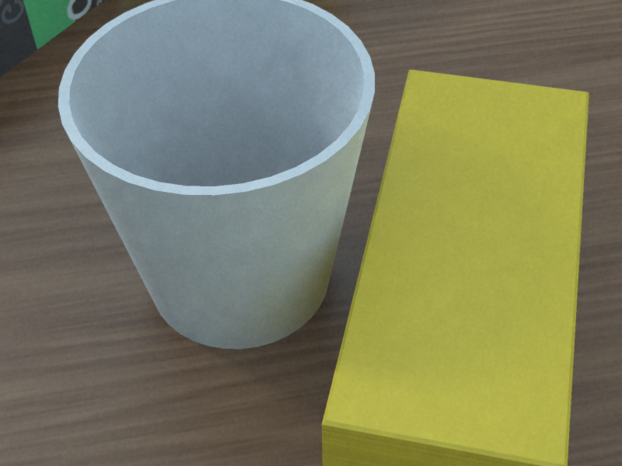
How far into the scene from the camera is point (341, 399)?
9.81 inches

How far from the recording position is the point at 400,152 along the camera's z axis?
0.308 m

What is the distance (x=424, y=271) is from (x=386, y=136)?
0.114 meters

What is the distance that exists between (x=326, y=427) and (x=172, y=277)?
0.067 metres

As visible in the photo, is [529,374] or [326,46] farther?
[326,46]

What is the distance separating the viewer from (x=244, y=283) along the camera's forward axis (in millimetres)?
280

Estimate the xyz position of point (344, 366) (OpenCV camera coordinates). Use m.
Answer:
(0.009, 0.035, 0.256)

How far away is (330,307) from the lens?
0.325 meters

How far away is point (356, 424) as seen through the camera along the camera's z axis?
0.244 meters

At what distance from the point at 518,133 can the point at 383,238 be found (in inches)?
2.48

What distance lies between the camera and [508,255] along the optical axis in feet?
0.917

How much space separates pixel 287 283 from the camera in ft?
0.947

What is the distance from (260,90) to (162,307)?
0.077 m

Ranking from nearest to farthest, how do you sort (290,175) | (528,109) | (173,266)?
1. (290,175)
2. (173,266)
3. (528,109)

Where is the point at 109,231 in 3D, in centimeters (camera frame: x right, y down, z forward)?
(-7.2, -0.1, 35.0)

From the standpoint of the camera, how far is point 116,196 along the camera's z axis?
257 millimetres

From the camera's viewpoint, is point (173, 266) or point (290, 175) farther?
point (173, 266)

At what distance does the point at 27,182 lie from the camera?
0.367 meters

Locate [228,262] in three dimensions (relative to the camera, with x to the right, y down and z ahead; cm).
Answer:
(-2.3, 0.8, 26.9)

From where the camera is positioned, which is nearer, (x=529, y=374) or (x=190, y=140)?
(x=529, y=374)

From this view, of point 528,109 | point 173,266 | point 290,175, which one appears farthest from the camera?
point 528,109

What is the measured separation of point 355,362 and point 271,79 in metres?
0.104

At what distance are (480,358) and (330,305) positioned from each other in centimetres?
8.0
